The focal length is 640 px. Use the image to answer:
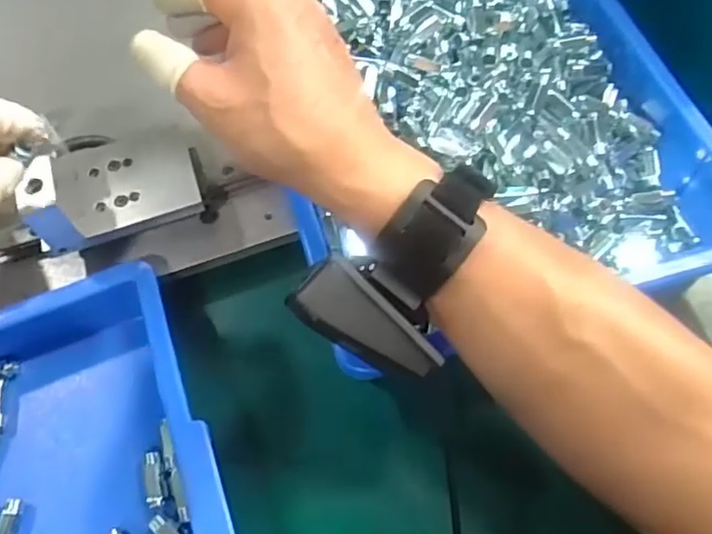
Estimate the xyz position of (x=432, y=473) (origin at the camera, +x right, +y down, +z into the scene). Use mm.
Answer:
(41, 109, 352)

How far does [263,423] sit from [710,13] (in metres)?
0.422

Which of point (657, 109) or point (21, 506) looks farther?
point (657, 109)

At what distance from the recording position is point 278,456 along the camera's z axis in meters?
0.364

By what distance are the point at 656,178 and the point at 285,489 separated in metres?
0.281

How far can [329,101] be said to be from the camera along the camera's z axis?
0.278 m

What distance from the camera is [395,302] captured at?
28.7cm

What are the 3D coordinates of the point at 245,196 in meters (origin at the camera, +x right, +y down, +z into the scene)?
(-0.070, -0.044, 0.397)

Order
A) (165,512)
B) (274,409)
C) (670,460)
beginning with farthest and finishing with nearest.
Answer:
(274,409) > (165,512) > (670,460)

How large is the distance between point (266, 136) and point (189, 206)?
0.104m

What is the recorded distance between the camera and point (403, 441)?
1.190 ft

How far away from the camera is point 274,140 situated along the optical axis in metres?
0.276

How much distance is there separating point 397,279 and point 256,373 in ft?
0.457

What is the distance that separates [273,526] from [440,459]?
9.6cm

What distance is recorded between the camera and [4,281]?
0.380 m

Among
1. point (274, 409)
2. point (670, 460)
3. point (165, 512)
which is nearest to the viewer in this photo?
point (670, 460)

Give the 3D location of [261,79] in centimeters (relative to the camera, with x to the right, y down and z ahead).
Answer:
(-4.1, -8.2, 27.3)

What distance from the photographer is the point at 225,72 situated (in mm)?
283

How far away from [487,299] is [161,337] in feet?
0.588

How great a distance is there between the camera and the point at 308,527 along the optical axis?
0.348 meters

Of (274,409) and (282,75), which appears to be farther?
(274,409)

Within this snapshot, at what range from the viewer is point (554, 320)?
0.878 ft
